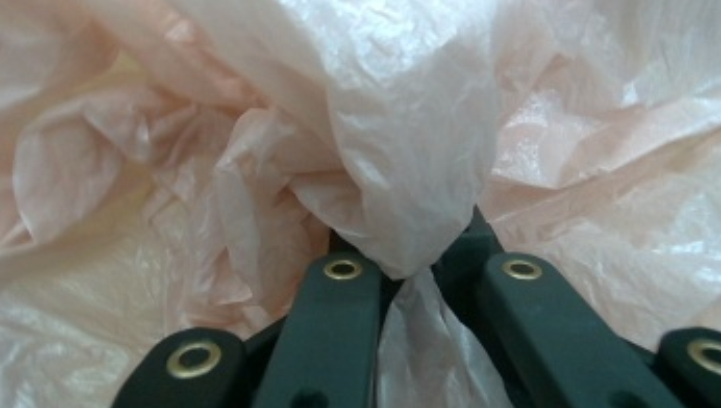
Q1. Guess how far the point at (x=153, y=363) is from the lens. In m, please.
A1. 0.062 meters

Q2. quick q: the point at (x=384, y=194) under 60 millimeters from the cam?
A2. Nope

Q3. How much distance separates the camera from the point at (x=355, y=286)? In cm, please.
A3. 7.7 centimeters

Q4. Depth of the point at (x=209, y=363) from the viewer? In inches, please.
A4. 2.4 inches

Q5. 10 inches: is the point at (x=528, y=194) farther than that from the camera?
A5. Nope

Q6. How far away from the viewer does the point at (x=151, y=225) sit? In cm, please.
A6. 15.8 centimeters

